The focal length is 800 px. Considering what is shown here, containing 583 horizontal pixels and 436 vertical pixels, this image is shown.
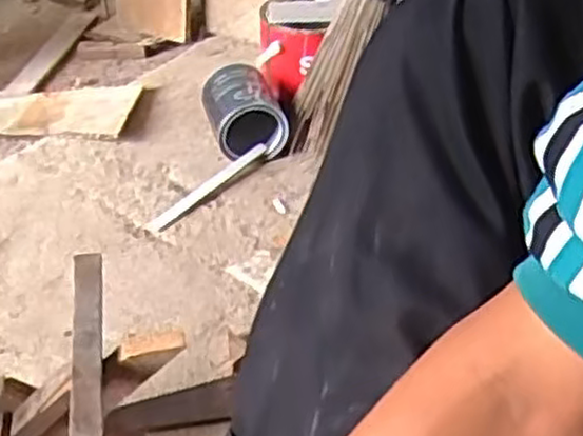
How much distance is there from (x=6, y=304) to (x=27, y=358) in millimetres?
98

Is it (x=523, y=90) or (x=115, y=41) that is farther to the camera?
(x=115, y=41)

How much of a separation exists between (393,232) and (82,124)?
955 millimetres

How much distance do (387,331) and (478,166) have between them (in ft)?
0.321

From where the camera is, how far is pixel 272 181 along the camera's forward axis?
1.199 metres

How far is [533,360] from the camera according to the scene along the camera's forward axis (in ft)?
1.022

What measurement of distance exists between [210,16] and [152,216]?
2.009 feet

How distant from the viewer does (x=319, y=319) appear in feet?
1.490

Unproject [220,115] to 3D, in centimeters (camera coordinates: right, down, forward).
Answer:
(-10.4, -15.1, 117.0)

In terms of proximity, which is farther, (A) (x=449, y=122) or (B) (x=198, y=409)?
(B) (x=198, y=409)

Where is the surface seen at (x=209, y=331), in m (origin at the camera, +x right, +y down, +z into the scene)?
(-0.099, 0.136, 0.956)

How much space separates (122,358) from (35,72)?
0.962 meters

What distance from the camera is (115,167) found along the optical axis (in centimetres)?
121.7

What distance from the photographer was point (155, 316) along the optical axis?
982mm

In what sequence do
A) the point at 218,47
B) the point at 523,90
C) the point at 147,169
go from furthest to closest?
the point at 218,47 → the point at 147,169 → the point at 523,90

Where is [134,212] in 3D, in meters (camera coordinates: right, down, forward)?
(-0.223, -0.008, 1.126)

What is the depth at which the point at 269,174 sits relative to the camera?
1207 millimetres

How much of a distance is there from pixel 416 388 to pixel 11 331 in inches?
28.92

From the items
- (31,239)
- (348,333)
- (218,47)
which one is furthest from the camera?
(218,47)

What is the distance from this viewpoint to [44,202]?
3.764 ft

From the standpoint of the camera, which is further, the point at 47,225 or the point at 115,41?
the point at 115,41

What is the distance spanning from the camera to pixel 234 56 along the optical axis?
151.6cm

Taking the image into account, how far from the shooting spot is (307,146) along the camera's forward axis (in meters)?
1.227
